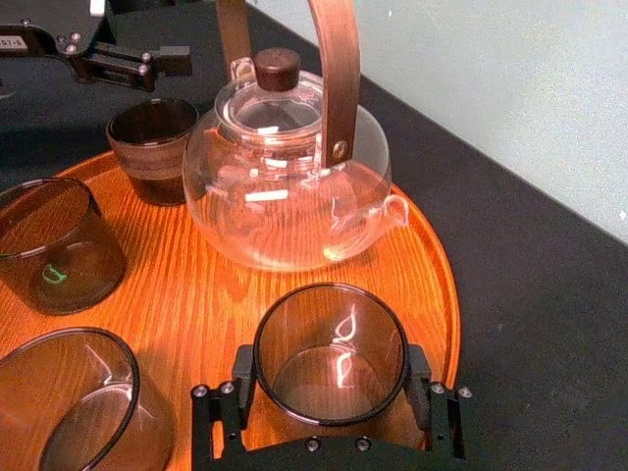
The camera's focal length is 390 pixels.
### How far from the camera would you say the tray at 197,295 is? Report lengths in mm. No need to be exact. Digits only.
256

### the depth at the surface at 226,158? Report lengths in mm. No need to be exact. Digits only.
232

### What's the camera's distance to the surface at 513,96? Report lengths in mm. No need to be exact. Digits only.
320

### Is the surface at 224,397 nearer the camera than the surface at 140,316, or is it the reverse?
surface at 224,397

